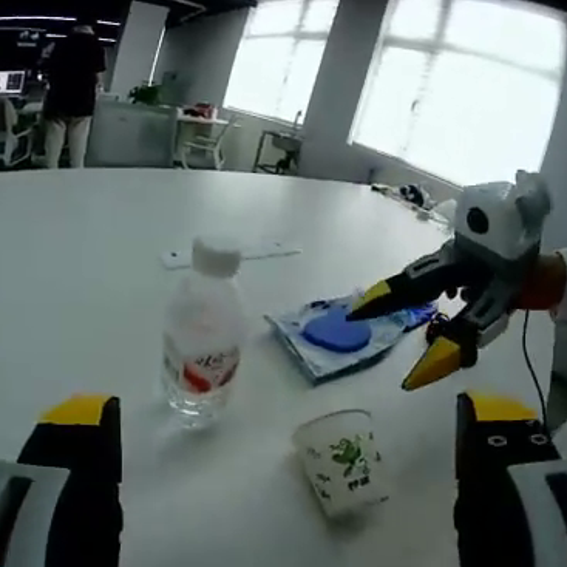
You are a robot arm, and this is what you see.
* **the white cap at (213, 252)_width:** 1.2 inches
* **the bottle at (204, 320) width across:** 2.2 inches
* **depth of the bottle at (204, 320):** 8.1 inches
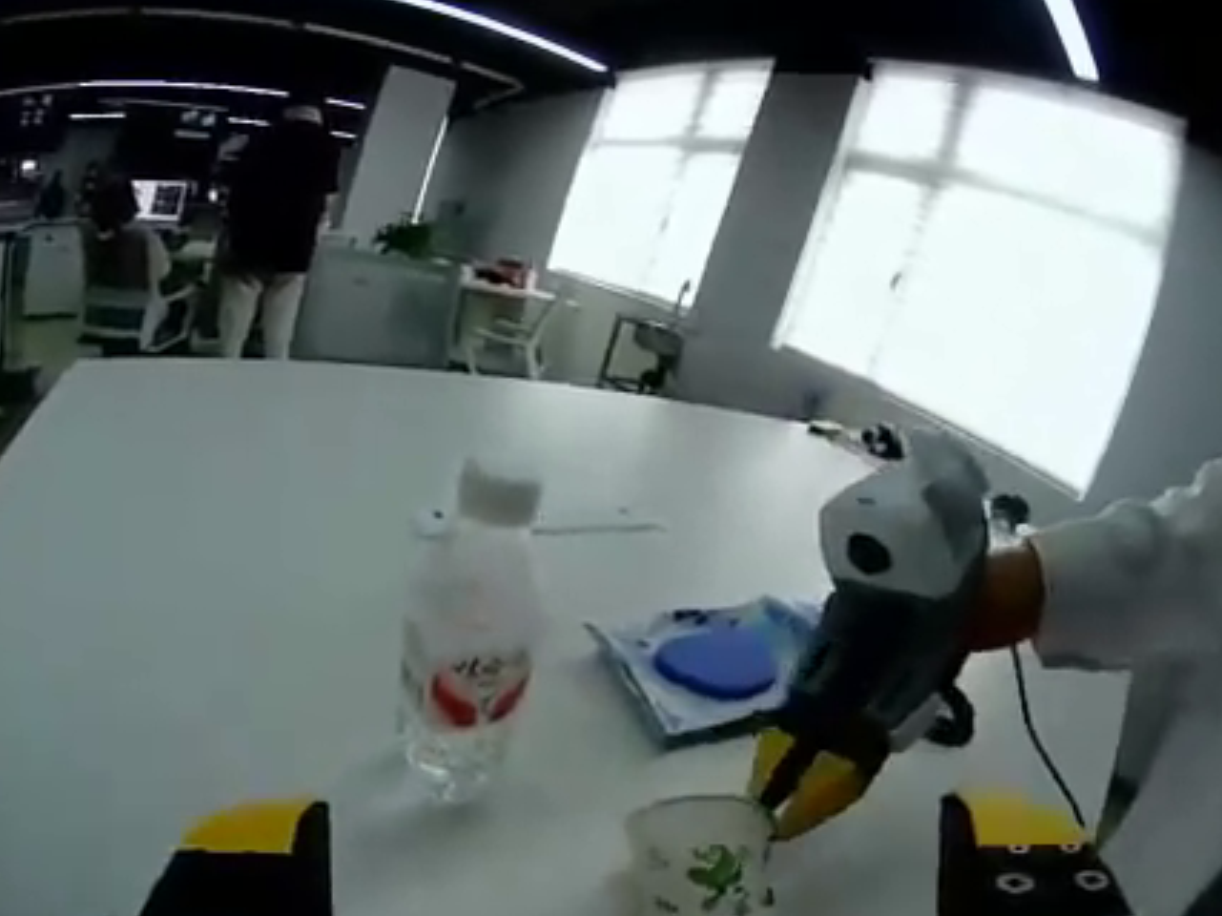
* **depth of the blue round lid at (719, 662):** 17.8 inches
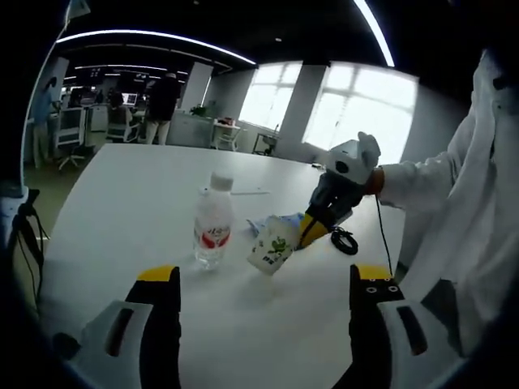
* **depth of the white cap at (222, 181):** 8.7 inches
